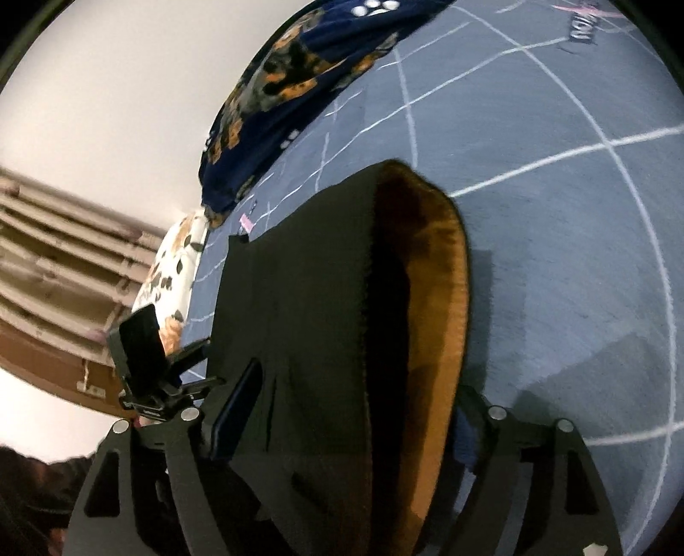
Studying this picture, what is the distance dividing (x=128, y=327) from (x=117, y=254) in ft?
3.737

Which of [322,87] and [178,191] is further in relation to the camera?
[178,191]

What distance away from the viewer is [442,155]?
0.148 meters

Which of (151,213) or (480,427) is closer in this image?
(480,427)

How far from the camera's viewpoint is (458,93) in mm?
147

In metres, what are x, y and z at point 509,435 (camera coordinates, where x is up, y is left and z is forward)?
(-0.043, -0.050, 0.057)

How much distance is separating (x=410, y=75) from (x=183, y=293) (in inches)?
34.47

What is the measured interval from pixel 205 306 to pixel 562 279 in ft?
2.048

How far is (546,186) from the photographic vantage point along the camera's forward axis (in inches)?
3.55

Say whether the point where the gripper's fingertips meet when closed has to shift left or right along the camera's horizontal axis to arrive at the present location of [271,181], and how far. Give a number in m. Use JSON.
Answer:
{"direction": "left", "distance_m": 0.126}

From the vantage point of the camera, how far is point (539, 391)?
0.245 feet

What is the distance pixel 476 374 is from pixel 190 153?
941mm

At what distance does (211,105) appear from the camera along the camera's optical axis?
1.697ft

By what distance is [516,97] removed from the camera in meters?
0.106

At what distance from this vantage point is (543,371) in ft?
0.250

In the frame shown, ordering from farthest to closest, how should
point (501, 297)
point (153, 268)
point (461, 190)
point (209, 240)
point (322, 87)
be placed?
point (153, 268)
point (209, 240)
point (322, 87)
point (461, 190)
point (501, 297)

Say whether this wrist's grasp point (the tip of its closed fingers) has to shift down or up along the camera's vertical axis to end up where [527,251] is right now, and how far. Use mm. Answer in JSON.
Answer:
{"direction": "up", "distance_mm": 53}

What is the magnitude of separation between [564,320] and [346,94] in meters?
0.396

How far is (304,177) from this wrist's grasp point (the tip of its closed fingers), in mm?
263

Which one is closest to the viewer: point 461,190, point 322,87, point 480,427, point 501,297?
point 480,427

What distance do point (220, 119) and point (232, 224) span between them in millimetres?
295

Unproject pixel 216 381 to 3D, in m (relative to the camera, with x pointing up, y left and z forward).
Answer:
(-0.089, 0.121, 0.226)

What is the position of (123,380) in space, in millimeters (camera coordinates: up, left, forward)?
(-104, 248, 211)

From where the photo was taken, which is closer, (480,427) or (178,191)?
(480,427)

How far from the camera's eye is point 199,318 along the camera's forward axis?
580 mm

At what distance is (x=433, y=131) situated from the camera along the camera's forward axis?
6.27 inches

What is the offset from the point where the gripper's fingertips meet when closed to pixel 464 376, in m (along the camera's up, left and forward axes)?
(-0.001, -0.053, -0.026)
